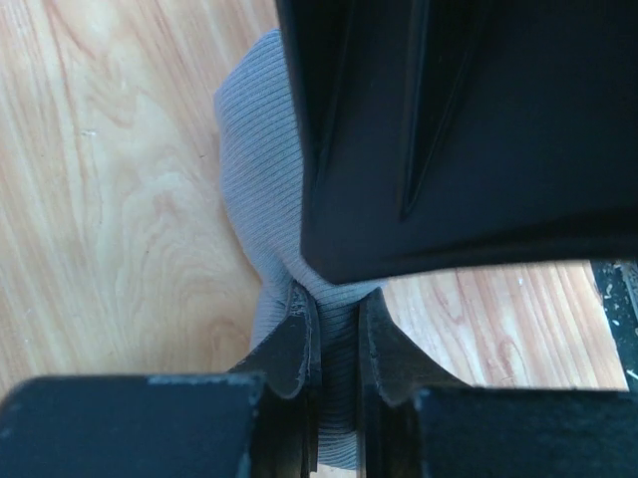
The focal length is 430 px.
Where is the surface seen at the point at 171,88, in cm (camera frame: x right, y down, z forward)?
(-5.4, -5.6, 16.3)

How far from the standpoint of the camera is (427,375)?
7.5 cm

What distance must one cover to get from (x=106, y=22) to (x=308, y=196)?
0.121 m

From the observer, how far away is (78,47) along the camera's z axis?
15.8 centimetres

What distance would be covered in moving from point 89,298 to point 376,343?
109mm

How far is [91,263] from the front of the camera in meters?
0.153

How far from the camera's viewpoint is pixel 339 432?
11.9 centimetres

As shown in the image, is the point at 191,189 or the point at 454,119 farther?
the point at 191,189

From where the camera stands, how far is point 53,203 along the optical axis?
0.152 meters

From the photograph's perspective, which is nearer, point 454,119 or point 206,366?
point 454,119

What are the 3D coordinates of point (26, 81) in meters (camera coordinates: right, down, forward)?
(-0.100, -0.054, 0.154)

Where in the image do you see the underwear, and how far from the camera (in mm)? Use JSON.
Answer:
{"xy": [261, 178], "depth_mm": 123}

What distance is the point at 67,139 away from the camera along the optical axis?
15.5cm

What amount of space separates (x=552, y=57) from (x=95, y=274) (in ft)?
0.496

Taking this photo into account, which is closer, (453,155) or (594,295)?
(453,155)

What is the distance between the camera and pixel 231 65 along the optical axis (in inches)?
6.62

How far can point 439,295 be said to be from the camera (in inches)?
6.98

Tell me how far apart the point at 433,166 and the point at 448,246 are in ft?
0.043
